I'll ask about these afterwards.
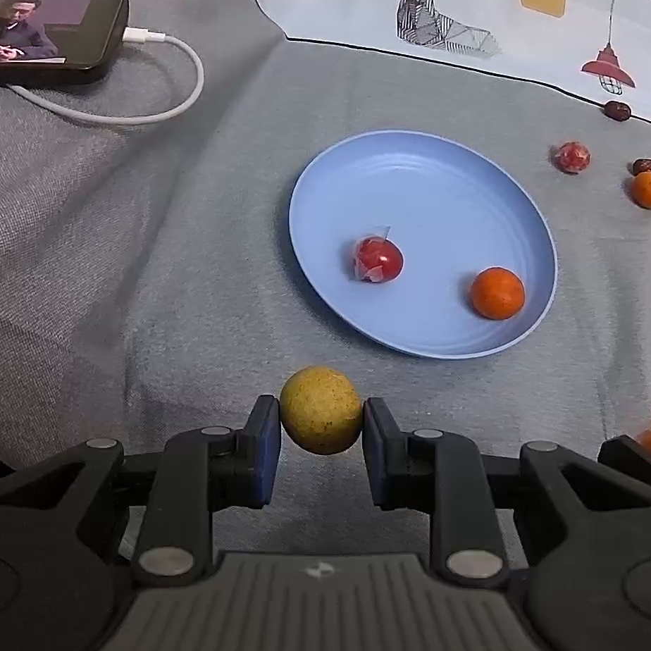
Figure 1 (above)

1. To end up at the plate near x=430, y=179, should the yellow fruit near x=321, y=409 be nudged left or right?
right
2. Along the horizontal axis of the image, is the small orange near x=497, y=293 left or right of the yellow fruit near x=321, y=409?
right
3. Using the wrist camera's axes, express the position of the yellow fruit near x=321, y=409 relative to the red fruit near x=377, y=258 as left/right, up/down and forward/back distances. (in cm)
left by 3.5, down by 5.0, back by 20.2
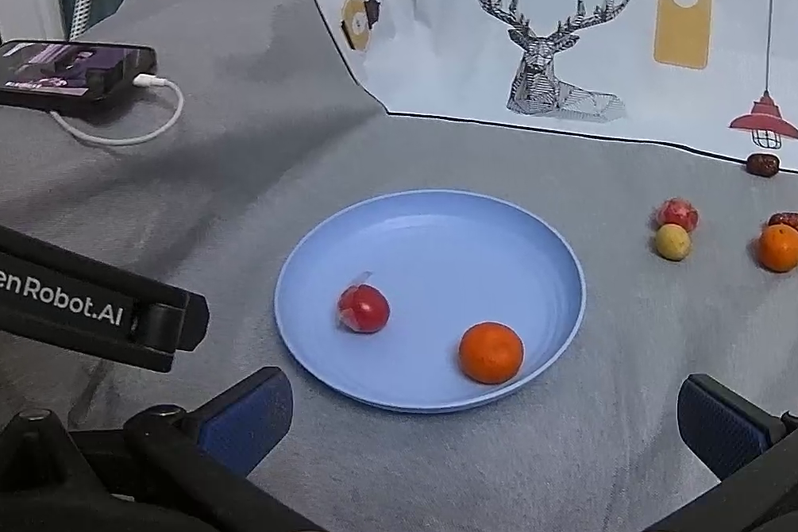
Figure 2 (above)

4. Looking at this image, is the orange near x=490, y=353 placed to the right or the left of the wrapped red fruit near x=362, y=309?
right
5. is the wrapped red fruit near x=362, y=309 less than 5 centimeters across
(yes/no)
yes
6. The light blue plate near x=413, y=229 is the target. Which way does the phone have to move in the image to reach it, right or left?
right
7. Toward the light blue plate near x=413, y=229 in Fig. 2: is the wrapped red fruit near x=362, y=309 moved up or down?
up
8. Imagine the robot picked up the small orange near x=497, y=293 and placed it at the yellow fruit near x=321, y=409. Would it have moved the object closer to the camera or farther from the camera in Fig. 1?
closer
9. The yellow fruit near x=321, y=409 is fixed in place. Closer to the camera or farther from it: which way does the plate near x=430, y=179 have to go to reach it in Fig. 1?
closer
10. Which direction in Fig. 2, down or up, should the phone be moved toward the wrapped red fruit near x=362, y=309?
down
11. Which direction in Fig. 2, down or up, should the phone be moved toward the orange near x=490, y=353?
down
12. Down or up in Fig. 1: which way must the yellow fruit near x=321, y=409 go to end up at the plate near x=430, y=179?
up
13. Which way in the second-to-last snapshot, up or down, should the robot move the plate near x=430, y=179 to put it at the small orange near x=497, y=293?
down
